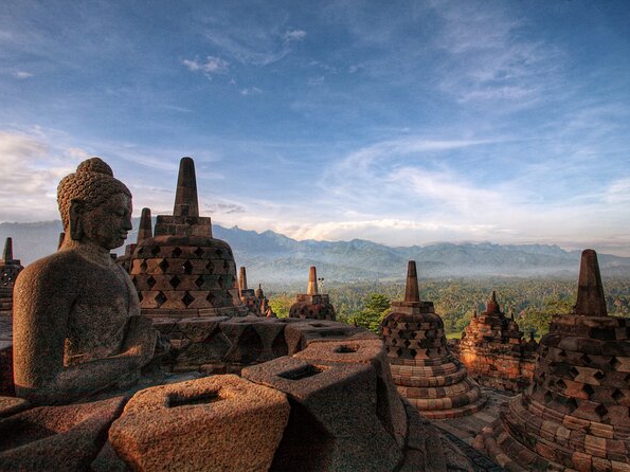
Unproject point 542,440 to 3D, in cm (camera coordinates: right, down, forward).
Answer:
(332, 299, 524)

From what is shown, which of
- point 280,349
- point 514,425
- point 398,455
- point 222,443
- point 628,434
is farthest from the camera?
point 514,425

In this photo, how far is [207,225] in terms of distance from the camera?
6203mm

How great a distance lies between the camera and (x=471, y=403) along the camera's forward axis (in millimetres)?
8910

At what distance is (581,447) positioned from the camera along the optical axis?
16.2 feet

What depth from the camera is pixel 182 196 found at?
6275 mm

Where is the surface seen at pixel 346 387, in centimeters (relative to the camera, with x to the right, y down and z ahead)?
(17, 80, 192)

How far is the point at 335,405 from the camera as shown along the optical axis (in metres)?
1.84

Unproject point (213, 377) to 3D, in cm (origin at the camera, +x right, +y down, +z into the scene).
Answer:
(-55, 77, 199)

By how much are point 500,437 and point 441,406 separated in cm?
271

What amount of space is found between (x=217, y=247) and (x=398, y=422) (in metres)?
4.11

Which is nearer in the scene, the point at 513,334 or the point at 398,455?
the point at 398,455

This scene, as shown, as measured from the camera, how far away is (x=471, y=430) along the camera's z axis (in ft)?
25.3

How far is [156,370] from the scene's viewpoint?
2670 mm

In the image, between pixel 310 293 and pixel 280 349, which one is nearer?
pixel 280 349

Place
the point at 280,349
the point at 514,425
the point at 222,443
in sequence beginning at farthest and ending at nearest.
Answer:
the point at 514,425
the point at 280,349
the point at 222,443

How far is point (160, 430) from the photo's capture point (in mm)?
1366

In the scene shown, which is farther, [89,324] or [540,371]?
[540,371]

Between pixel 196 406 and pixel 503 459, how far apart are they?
5850mm

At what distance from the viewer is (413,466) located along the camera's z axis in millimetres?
2093

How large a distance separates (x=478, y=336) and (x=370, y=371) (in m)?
13.2

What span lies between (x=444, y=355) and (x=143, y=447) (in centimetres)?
950

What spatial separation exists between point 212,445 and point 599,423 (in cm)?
592
